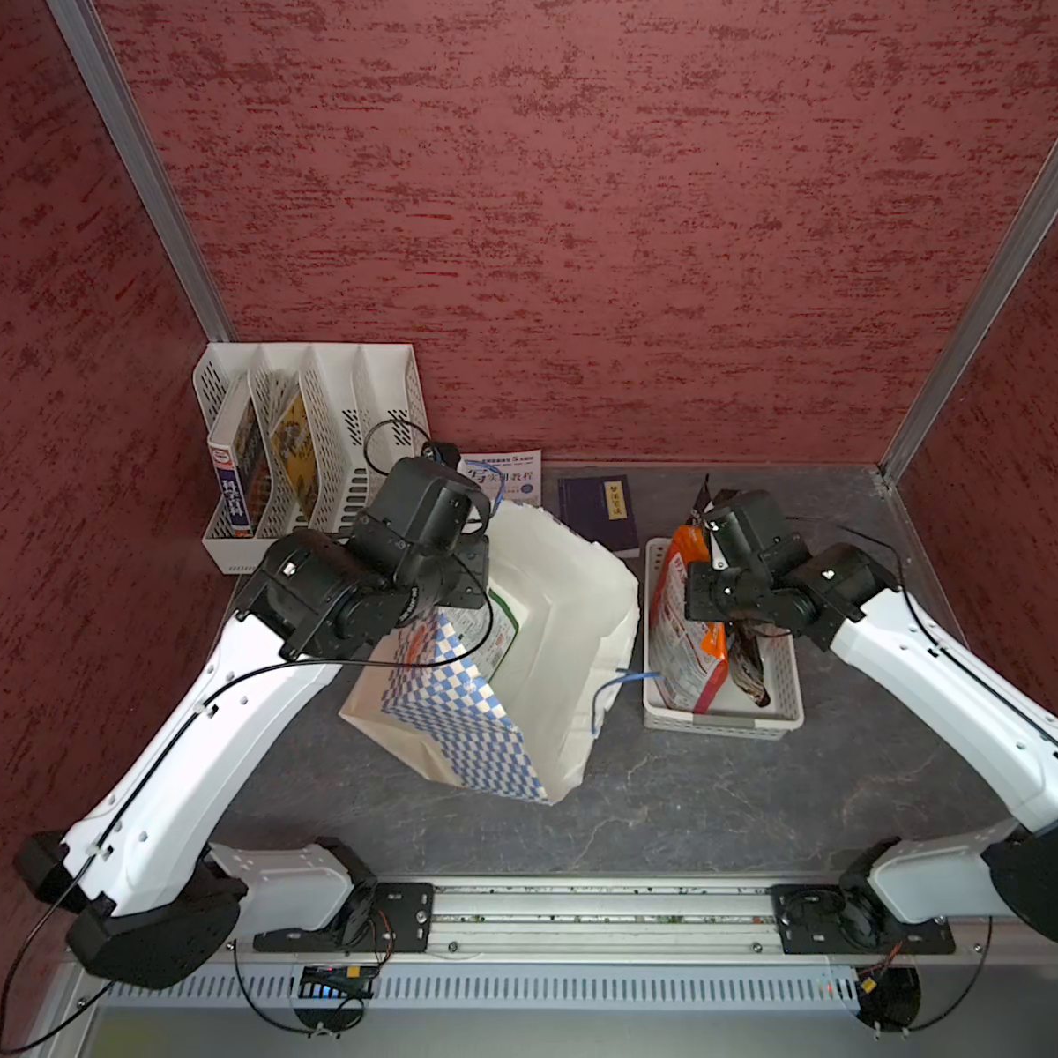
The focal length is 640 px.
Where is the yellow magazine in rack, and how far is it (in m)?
(292, 435), 1.000 m
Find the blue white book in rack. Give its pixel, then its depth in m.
(234, 497), 0.989 m
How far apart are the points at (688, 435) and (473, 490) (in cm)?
82.4
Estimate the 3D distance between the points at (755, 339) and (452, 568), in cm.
74.1
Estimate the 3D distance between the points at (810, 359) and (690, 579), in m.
0.592
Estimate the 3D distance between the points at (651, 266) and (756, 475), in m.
0.469
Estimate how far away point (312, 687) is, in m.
0.412
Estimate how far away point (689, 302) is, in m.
0.996
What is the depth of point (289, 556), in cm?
41.4
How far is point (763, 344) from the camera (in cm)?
106.6
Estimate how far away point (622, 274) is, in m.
0.965
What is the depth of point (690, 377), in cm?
111.8
